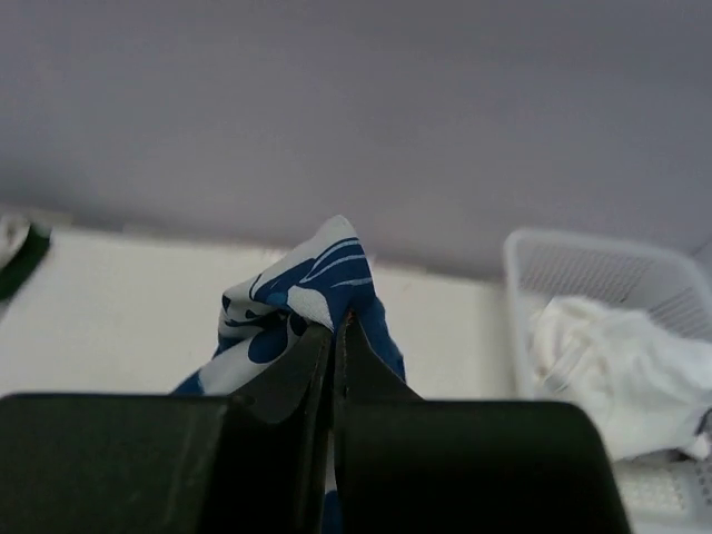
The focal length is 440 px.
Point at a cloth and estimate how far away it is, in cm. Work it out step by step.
Location: (639, 378)
Edge pixels: (620, 309), (620, 458)
Span in the image = 458 - 309 = 149 px
Actual span ≈ 16.6 cm
Depth = focal length · actual span / span in the image = 440 · 16.6 / 149 = 49.0 cm
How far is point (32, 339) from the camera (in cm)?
52.9
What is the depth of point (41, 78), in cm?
46.7
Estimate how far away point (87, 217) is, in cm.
65.5
